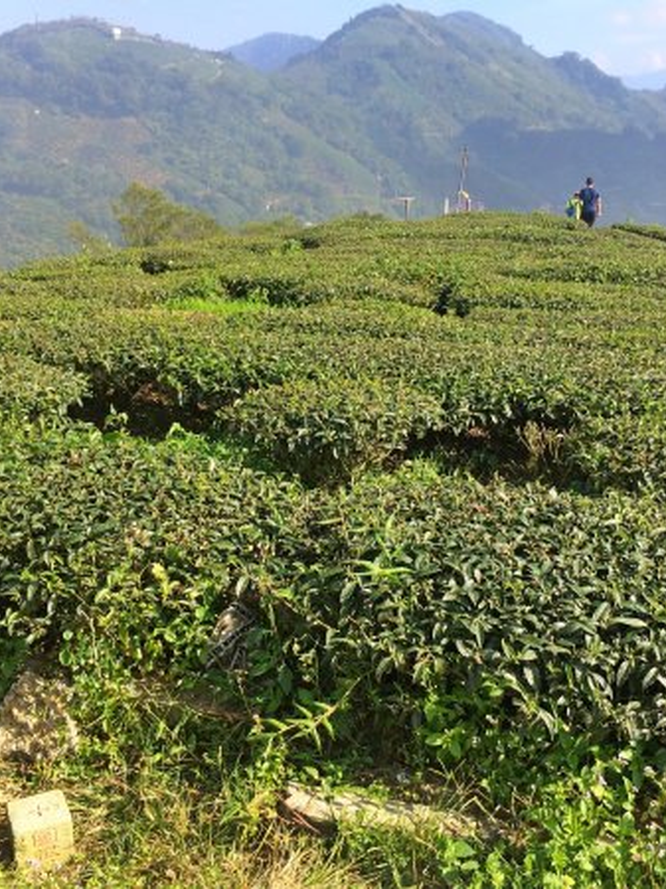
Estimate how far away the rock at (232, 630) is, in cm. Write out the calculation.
Edge pixels: (242, 602), (213, 667)
Real span ≈ 36.8 cm
Apparent span = √((242 - 213)² + (667 - 602)²) = 71 px
Focal length ≈ 810 px
Distance = focal length · real span / apparent span = 810 · 36.8 / 71 = 419.8 cm
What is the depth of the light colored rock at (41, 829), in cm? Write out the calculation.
Edge pixels: (46, 791), (46, 870)
Real span ≈ 34.1 cm
Apparent span = 870 - 791 = 79 px
Distance = focal length · real span / apparent span = 810 · 34.1 / 79 = 349.6 cm
